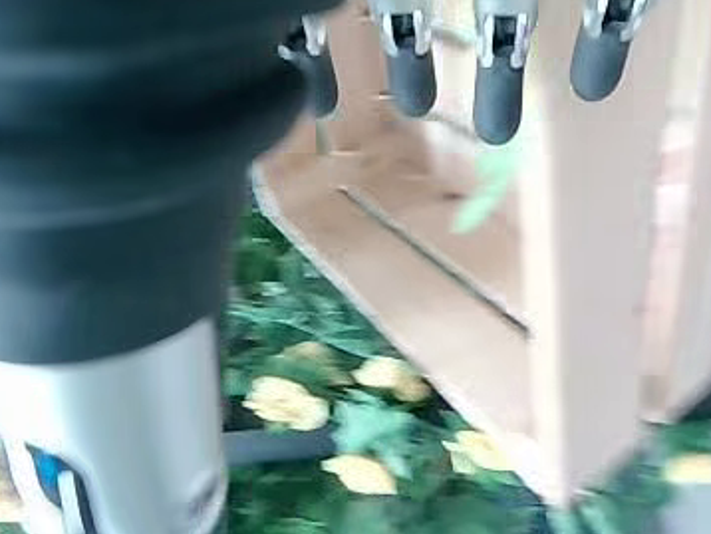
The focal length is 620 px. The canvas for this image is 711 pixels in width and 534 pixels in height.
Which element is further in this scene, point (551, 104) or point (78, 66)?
point (551, 104)

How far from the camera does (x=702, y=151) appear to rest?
0.215 meters

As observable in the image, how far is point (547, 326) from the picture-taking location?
0.217 metres

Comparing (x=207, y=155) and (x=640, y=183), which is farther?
(x=640, y=183)

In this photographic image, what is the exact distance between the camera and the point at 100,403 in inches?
2.75

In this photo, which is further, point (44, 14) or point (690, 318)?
point (690, 318)

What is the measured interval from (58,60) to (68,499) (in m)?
0.051

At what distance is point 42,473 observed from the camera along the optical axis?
74 millimetres

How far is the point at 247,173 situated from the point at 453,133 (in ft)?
1.321

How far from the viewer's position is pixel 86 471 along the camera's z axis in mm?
74

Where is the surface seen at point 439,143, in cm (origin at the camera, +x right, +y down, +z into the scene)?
(6.5, -9.5, 47.5)

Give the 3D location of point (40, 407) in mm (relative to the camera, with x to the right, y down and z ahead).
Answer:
(-32, 14, 69)

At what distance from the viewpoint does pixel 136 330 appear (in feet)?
0.218

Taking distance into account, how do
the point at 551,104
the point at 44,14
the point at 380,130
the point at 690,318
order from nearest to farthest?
the point at 44,14, the point at 551,104, the point at 690,318, the point at 380,130

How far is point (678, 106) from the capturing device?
0.646 feet

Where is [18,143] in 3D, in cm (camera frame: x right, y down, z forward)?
(-2.7, -1.0, 5.3)

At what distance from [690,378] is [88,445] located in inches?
11.75

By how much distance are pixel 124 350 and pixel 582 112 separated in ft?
0.489

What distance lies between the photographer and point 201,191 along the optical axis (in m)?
0.063

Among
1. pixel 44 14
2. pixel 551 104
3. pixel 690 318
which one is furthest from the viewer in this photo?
pixel 690 318

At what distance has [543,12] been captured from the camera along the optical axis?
0.149 m
